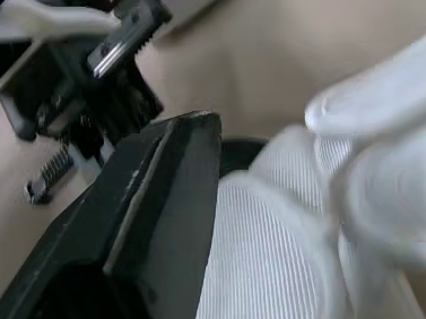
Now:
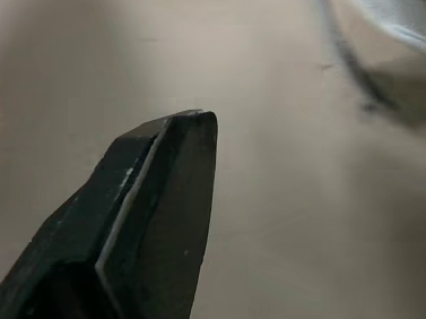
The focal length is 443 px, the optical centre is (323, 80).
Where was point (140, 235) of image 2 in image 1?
on the gripper
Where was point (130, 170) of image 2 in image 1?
on the gripper
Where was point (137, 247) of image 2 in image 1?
on the gripper
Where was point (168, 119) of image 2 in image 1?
on the gripper
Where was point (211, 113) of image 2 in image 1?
on the gripper
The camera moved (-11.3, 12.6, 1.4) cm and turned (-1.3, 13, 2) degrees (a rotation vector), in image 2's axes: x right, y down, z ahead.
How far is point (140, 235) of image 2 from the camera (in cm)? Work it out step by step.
In image 1: it moves with the camera, so can't triangulate
Depth by eye ~ 5.9 cm
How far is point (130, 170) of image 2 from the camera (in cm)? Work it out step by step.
In image 1: it moves with the camera, so can't triangulate
Depth by eye ~ 6.7 cm
